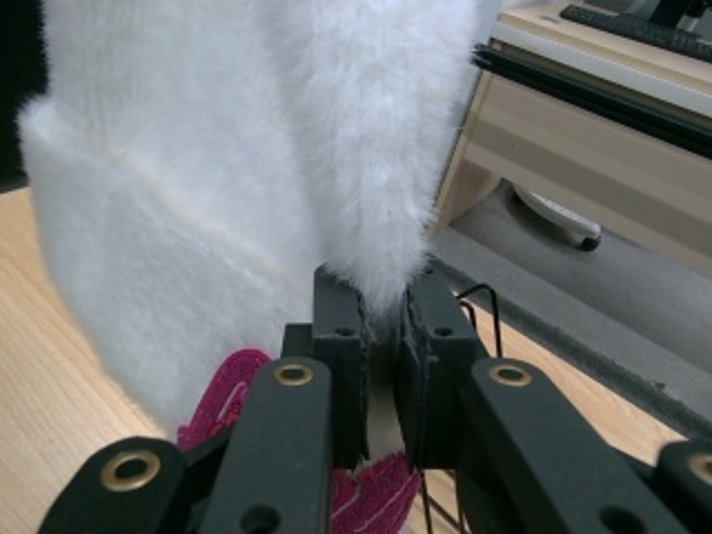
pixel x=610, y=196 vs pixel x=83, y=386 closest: Pixel x=83, y=386.
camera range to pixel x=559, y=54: 1.24 metres.
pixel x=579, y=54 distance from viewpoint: 1.21 metres.
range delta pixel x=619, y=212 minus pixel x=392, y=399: 1.23 metres.
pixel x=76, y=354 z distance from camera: 0.40 metres.
